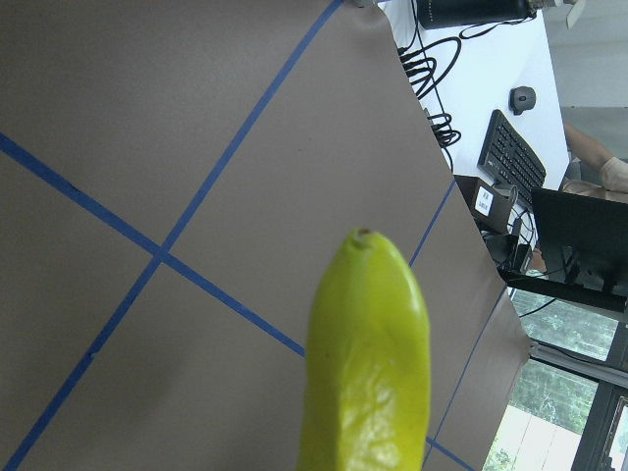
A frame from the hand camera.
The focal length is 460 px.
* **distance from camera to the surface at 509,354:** 48 inches.
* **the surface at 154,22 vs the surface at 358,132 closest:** The surface at 154,22.
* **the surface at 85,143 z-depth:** 14 inches.
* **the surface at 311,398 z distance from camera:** 5 inches.
